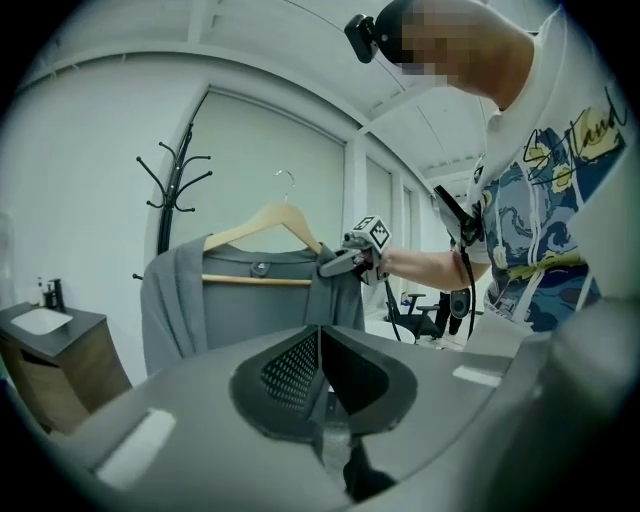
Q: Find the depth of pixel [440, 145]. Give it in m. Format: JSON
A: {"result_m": 1.39}
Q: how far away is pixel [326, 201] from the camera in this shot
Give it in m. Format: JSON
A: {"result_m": 1.33}
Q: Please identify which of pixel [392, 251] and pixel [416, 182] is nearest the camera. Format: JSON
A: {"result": "pixel [392, 251]"}
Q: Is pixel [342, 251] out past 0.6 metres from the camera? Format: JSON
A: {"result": false}
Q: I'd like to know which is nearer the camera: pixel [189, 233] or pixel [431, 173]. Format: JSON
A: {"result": "pixel [189, 233]"}
